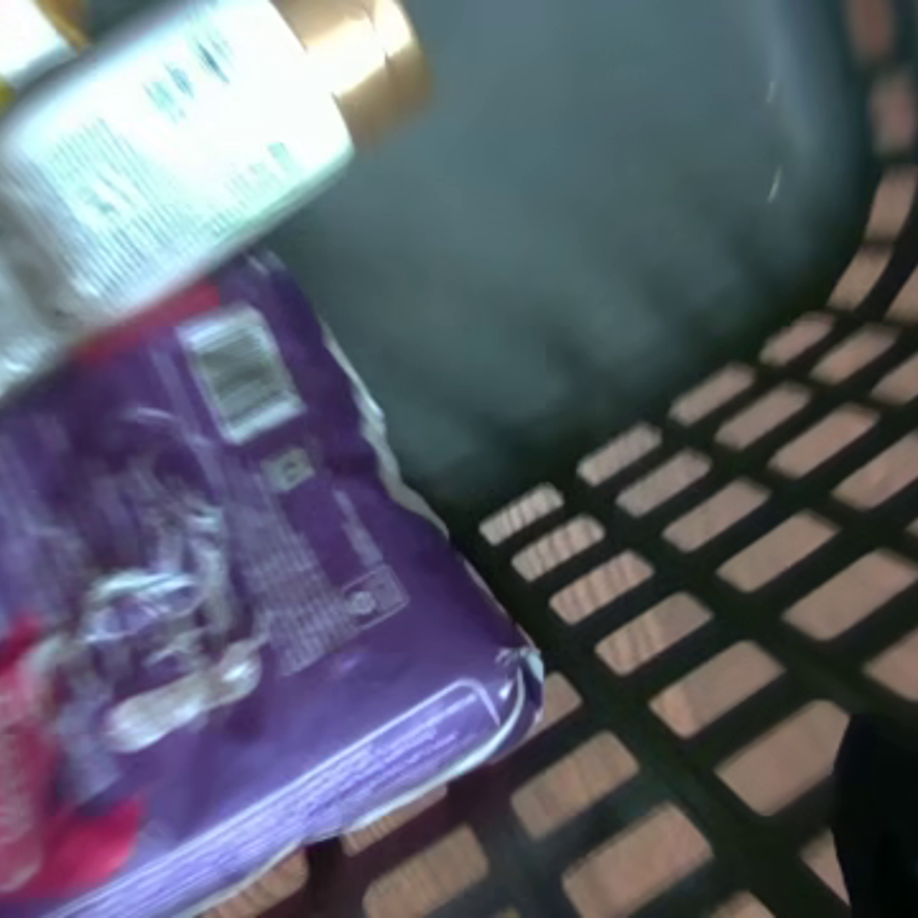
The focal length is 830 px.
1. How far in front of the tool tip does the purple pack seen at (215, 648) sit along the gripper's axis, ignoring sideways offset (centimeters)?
6.0 cm or so.
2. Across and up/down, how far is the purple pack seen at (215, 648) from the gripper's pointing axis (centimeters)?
It's 3.3 cm left and 3.3 cm down in the gripper's frame.
